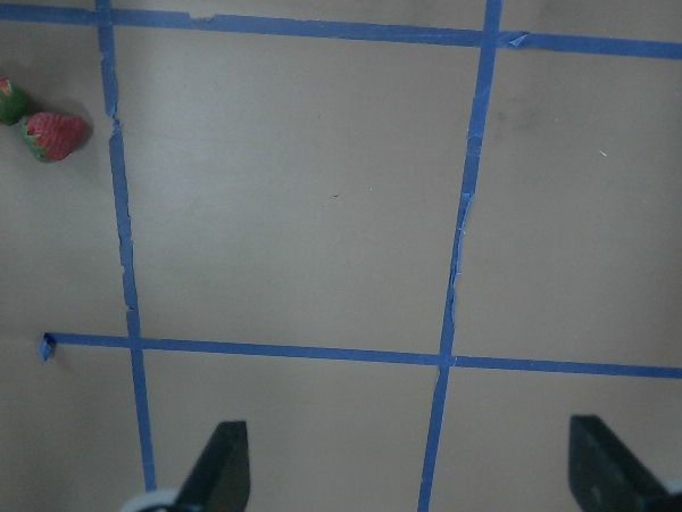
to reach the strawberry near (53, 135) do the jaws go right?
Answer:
no
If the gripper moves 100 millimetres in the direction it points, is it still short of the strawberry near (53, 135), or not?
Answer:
yes
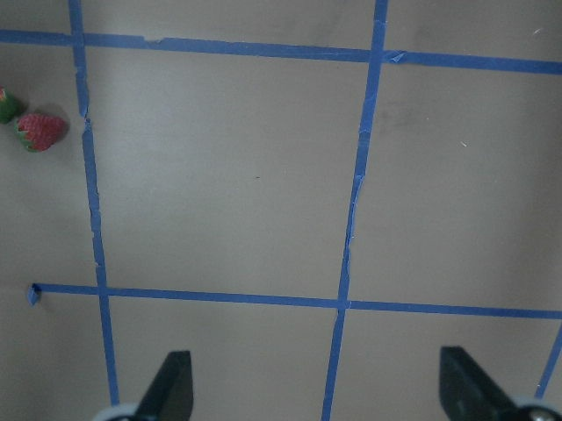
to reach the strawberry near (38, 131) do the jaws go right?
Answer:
no
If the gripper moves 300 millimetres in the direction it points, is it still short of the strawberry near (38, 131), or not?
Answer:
no
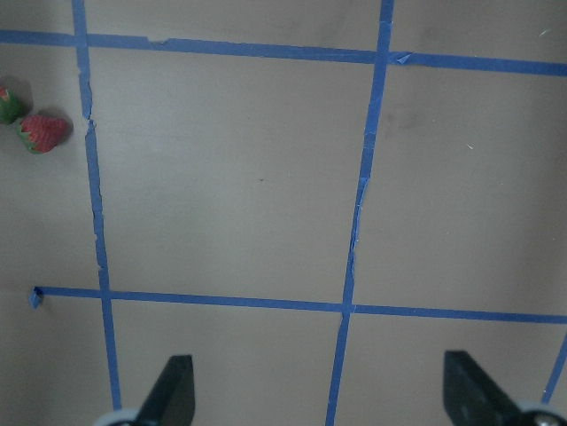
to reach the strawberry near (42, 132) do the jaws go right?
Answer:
no
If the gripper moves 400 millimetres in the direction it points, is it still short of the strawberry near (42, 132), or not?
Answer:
no
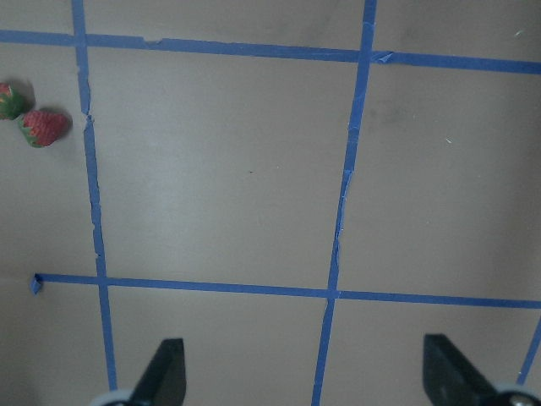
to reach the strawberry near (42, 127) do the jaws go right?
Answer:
no
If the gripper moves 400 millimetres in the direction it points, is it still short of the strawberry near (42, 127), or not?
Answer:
no
